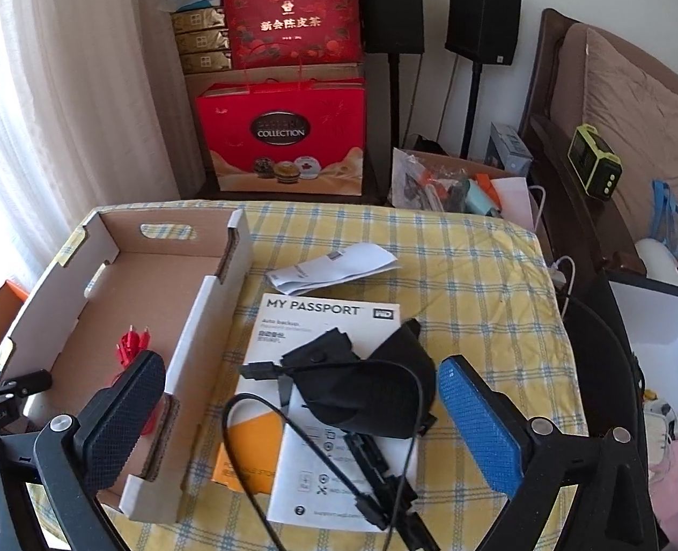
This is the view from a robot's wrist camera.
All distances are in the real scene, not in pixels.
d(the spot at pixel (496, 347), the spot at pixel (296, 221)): 24.2 cm.
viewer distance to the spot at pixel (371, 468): 15.3 cm.
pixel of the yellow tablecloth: (471, 278)
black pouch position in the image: (364, 385)
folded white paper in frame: Yes.
